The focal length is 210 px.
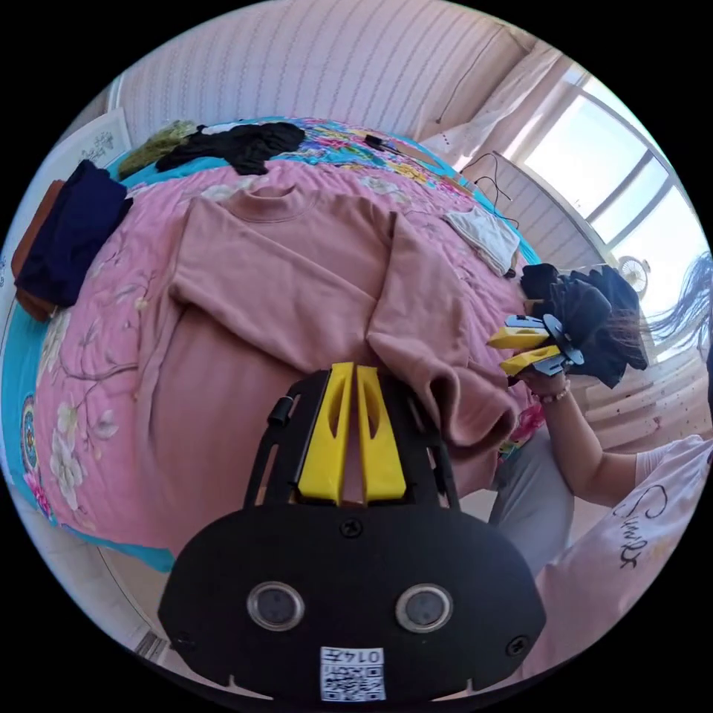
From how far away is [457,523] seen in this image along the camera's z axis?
45mm

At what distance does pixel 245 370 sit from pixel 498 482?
0.574 m

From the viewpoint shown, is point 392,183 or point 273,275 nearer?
point 273,275

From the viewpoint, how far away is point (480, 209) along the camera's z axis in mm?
676

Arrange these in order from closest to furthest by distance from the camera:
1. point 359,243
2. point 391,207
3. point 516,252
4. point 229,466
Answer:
1. point 229,466
2. point 359,243
3. point 391,207
4. point 516,252

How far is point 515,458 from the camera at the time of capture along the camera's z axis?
0.385 metres

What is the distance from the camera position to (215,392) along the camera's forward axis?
211 millimetres

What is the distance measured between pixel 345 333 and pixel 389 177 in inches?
29.31

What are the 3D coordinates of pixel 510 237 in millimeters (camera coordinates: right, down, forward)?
(645, -536, 651)

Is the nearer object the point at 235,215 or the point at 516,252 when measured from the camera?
the point at 235,215

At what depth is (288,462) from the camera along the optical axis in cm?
6.7

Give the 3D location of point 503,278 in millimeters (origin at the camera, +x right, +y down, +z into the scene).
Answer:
(466, -273, 548)

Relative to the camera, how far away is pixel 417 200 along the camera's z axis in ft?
1.838

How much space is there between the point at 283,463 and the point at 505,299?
658mm

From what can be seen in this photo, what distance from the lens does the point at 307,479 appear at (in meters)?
0.063

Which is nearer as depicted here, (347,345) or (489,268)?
(347,345)

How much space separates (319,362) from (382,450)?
201 mm

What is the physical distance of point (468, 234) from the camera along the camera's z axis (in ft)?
1.809

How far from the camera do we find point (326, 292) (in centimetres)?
30.5

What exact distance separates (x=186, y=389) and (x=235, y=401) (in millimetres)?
69

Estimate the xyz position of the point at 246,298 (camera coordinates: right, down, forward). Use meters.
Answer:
(-0.159, -0.092, 0.262)

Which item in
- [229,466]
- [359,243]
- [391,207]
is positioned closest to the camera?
[229,466]

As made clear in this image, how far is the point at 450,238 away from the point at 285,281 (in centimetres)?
51.9
